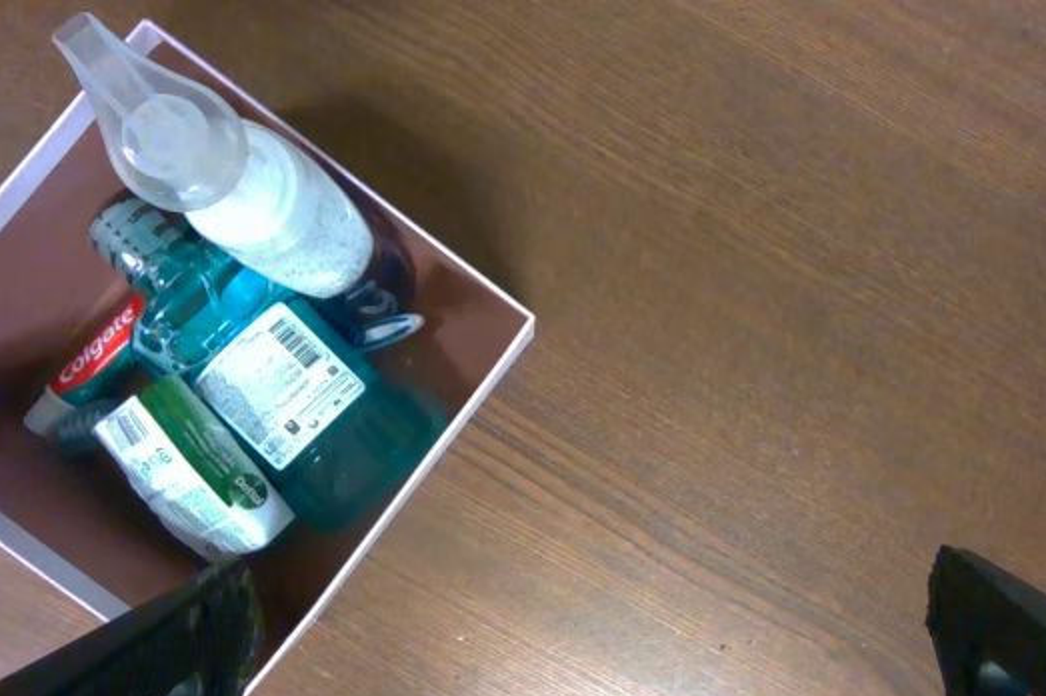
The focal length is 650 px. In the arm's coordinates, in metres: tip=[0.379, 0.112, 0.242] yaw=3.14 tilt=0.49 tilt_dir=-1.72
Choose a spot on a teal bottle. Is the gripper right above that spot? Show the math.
Teal bottle: at (337, 431)
Where the gripper would land: (533, 451)
Gap right in the picture: about -0.092 m
Gap up in the picture: about 0.013 m
Picture right, in the arm's axes = (cos(yaw), sin(yaw)) = (cos(3.14), sin(3.14)) = (-1.000, 0.002)
Picture up, in the arm's axes = (-sin(yaw), cos(yaw)) = (-0.002, -1.000)
Move = gap right * picture right + gap up * picture up = -0.092 * (-1.000, 0.002) + 0.013 * (-0.002, -1.000) = (0.092, -0.013) m
Goal = tip + move = (0.379, 0.112) + (0.092, -0.013) = (0.471, 0.099) m
Length of the move = sqrt(0.092^2 + (-0.013)^2) = 0.093 m
Lined up (within 0.02 m)? 0.093 >= 0.02, so no
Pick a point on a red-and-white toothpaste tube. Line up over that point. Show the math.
Red-and-white toothpaste tube: at (87, 379)
Where the gripper would land: (533, 451)
Gap right in the picture: about -0.216 m
Gap up in the picture: about 0.037 m
Picture right, in the arm's axes = (cos(yaw), sin(yaw)) = (cos(3.14), sin(3.14)) = (-1.000, 0.002)
Picture up, in the arm's axes = (-sin(yaw), cos(yaw)) = (-0.002, -1.000)
Move = gap right * picture right + gap up * picture up = -0.216 * (-1.000, 0.002) + 0.037 * (-0.002, -1.000) = (0.216, -0.037) m
Goal = tip + move = (0.379, 0.112) + (0.216, -0.037) = (0.595, 0.075) m
Length of the move = sqrt(0.216^2 + (-0.037)^2) = 0.219 m
Already lined up (within 0.02 m)? 0.219 >= 0.02, so no
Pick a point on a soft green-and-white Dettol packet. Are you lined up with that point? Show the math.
Soft green-and-white Dettol packet: at (203, 487)
Where the gripper would land: (533, 451)
Gap right in the picture: about -0.143 m
Gap up in the picture: about -0.010 m
Picture right, in the arm's axes = (cos(yaw), sin(yaw)) = (cos(3.14), sin(3.14)) = (-1.000, 0.002)
Picture up, in the arm's axes = (-sin(yaw), cos(yaw)) = (-0.002, -1.000)
Move = gap right * picture right + gap up * picture up = -0.143 * (-1.000, 0.002) + (-0.010) * (-0.002, -1.000) = (0.143, 0.010) m
Goal = tip + move = (0.379, 0.112) + (0.143, 0.010) = (0.522, 0.122) m
Length of the move = sqrt(0.143^2 + 0.010^2) = 0.143 m
Lined up (within 0.02 m)? 0.143 >= 0.02, so no
